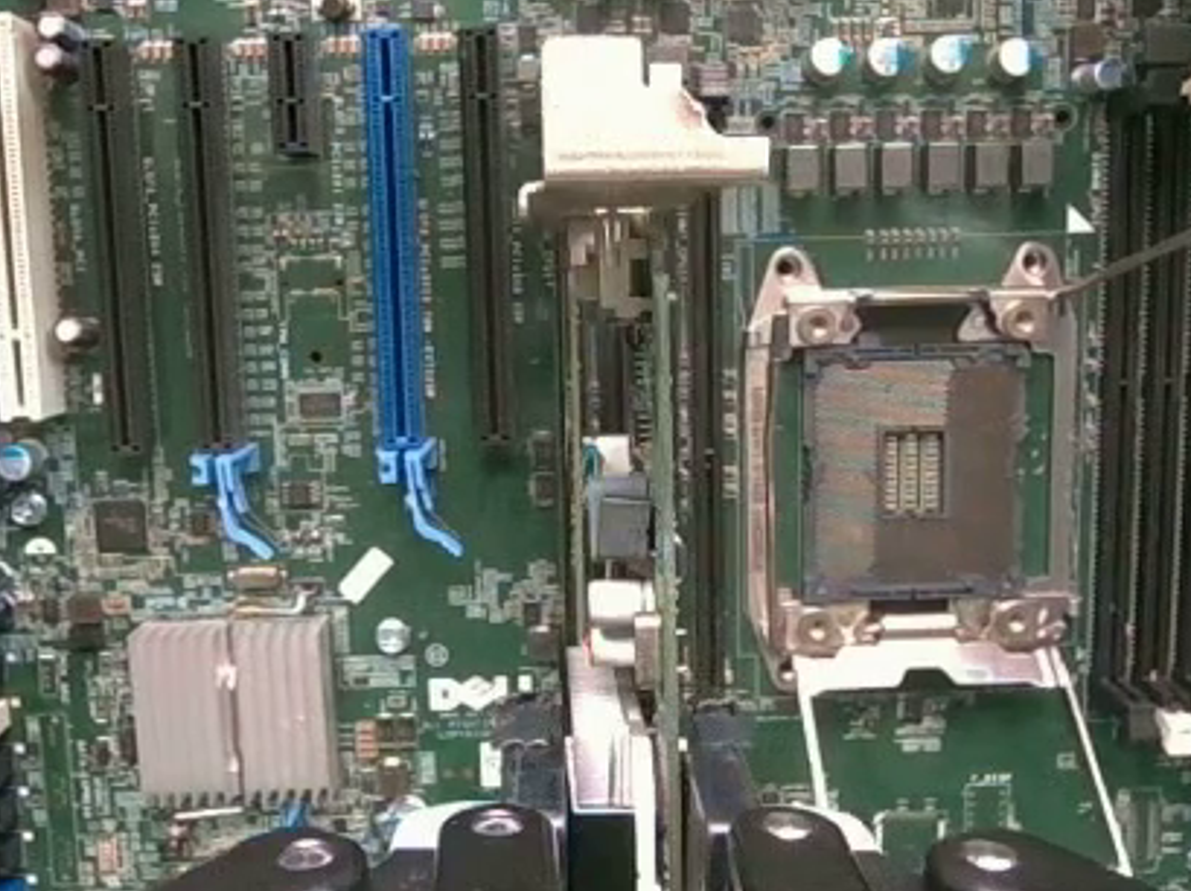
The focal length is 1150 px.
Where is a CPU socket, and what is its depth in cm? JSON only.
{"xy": [907, 464], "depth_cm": 26.3}
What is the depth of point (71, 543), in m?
0.26
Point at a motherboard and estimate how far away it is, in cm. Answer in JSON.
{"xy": [295, 420], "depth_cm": 26.1}
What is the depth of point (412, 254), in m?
0.25
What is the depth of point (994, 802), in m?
0.28
